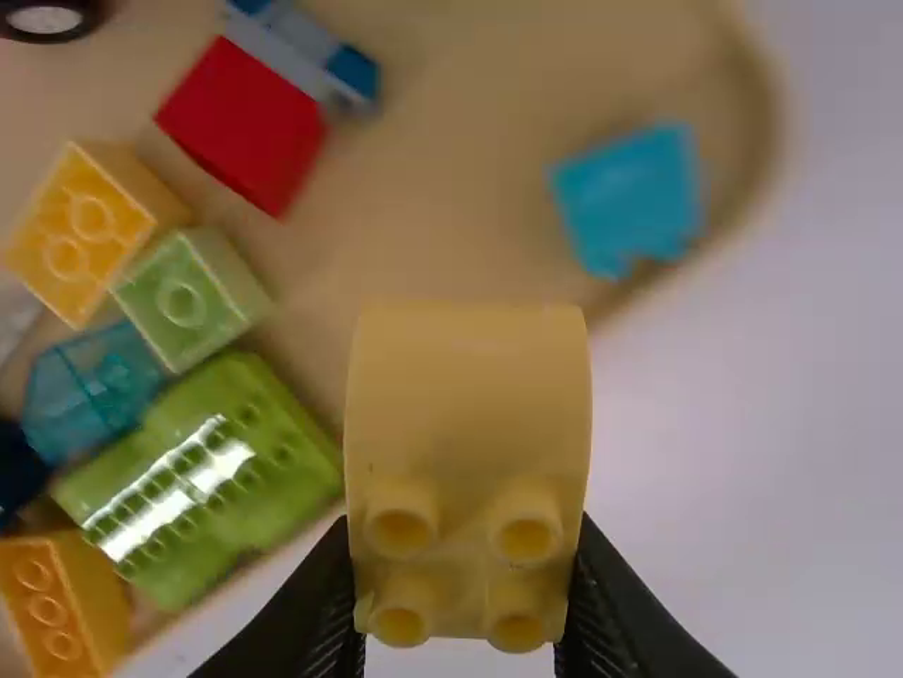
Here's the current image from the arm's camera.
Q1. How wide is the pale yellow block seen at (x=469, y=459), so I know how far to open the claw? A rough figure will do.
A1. About 0.03 m.

